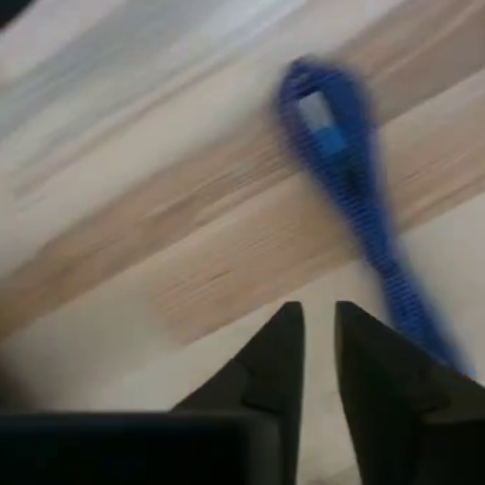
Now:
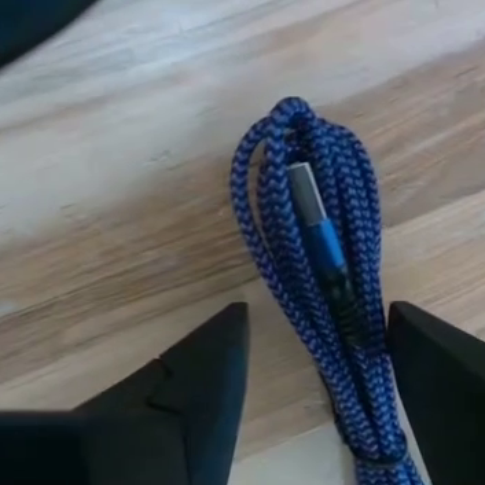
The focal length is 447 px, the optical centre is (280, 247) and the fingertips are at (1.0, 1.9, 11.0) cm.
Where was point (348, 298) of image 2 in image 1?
[349, 170]
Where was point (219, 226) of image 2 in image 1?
[271, 141]
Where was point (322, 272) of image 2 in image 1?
[330, 157]
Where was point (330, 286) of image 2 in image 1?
[336, 164]
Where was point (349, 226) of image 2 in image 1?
[346, 126]
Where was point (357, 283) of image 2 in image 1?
[355, 159]
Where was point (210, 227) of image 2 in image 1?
[267, 143]
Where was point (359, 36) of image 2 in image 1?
[338, 8]
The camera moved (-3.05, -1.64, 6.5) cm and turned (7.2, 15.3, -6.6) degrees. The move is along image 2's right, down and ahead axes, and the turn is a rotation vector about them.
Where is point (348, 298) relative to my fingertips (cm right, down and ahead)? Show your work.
In image 1: (349, 170)
Lens distortion: small
With the camera's turn undone = (349, 170) rotated by (-7.2, -15.3, 6.6) degrees = (234, 229)
Shift in x = 234 - 348 = -114 px
Pixels from centre = 234 - 280 = -46 px
Depth = (focal length * move right - pixels from centre * move ahead) / shift = (447 * (-3.05) - (-46) * 6.5) / (-114) = (-1363.35 - (-299)) / (-114) = -1064.35 / (-114) = 9.3 cm
Right of the camera = (x - centre x) * depth / focal length = (348 - 280) * 9.3 / 447 = 1.4 cm
Down from the camera = (y - centre y) * depth / focal length = (298 - 247) * 9.3 / 447 = 1.1 cm
From the fingertips = (right, down, depth) - fingertips = (1.4, 1.1, 9.3) - (1.0, 1.9, 11.0) = (0.4, -0.8, -1.7) cm
Would closing now pinch that exact spot? maybe
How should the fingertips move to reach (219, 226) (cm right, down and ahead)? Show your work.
In image 1: (271, 141)
Lens distortion: small
With the camera's turn undone = (271, 141) rotated by (-7.2, -15.3, 6.6) degrees = (159, 189)
Shift in x = 159 - 219 = -60 px
Pixels from centre = 159 - 280 = -121 px
Depth = (focal length * move right - pixels from centre * move ahead) / shift = (447 * (-3.05) - (-121) * 6.5) / (-60) = (-1363.35 - (-786.5)) / (-60) = -576.85 / (-60) = 9.6 cm
Right of the camera = (x - centre x) * depth / focal length = (219 - 280) * 9.6 / 447 = -1.3 cm
Down from the camera = (y - centre y) * depth / focal length = (226 - 247) * 9.6 / 447 = -0.5 cm
From the fingertips = (right, down, depth) - fingertips = (-1.3, -0.5, 9.6) - (1.0, 1.9, 11.0) = (-2.3, -2.4, -1.4) cm
Would closing now pinch that exact spot? no
